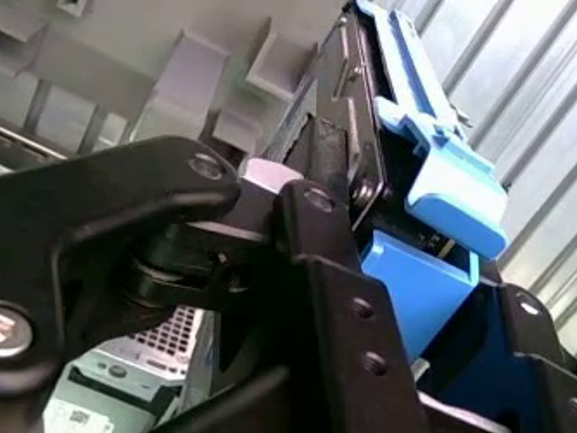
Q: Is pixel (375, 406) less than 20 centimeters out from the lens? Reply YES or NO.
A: YES
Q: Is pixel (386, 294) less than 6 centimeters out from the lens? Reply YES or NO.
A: NO
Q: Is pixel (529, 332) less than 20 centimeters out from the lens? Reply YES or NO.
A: YES
